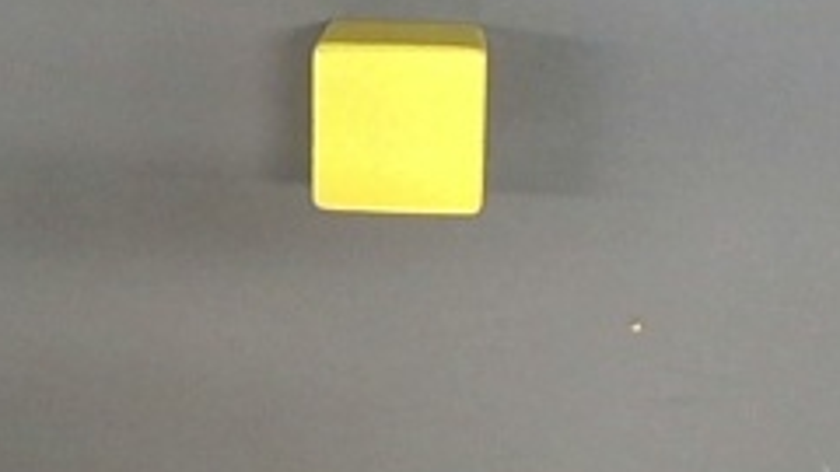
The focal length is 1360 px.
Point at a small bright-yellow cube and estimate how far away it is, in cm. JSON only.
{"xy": [393, 82], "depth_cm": 38.7}
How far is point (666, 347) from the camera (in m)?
0.447
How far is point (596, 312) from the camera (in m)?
0.446
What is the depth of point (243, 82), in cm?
43.8
